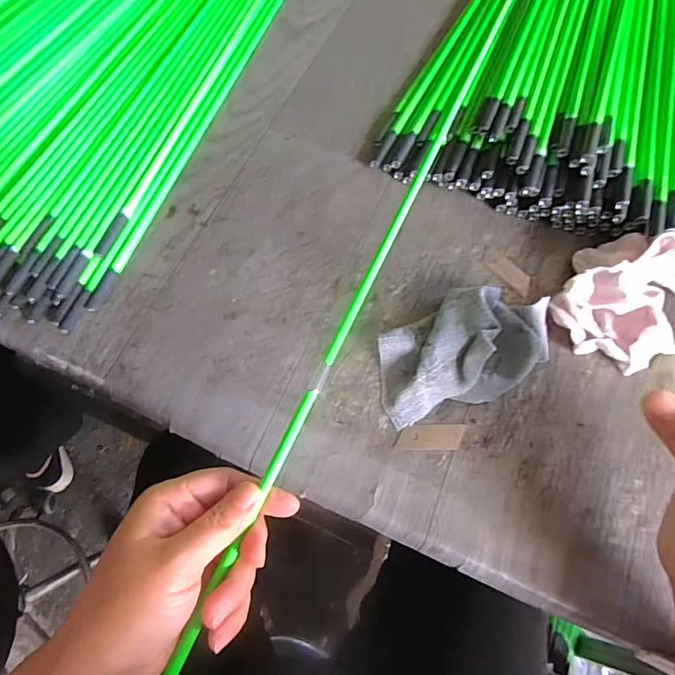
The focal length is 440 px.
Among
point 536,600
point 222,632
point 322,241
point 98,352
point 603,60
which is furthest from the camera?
point 603,60

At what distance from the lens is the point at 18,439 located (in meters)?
0.83

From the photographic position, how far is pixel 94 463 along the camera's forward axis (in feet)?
3.41

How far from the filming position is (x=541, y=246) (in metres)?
0.40

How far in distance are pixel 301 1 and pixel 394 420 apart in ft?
1.53

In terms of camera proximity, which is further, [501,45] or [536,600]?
[501,45]

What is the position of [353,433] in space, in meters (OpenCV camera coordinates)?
(0.009, 0.069, 0.310)

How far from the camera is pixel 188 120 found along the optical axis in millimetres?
411

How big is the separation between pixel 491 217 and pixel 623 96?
5.79 inches

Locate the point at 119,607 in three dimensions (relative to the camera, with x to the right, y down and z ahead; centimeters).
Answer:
(-9.2, 11.5, 16.7)

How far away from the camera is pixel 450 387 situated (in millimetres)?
322

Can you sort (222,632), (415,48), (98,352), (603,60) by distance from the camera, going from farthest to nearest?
1. (415,48)
2. (603,60)
3. (98,352)
4. (222,632)

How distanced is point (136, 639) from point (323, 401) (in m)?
0.19

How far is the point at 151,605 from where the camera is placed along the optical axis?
170 millimetres

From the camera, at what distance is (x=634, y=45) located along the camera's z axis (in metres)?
0.47

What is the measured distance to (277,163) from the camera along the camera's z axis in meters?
0.41

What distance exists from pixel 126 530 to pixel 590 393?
1.065ft

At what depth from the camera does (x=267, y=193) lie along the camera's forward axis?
1.299ft

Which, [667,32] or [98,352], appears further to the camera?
[667,32]

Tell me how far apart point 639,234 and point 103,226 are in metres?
0.42

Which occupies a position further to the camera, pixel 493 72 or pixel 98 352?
pixel 493 72

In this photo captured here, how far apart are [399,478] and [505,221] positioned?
0.24 m

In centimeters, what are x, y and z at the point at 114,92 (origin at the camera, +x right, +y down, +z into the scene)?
(-21.0, -22.5, 41.1)
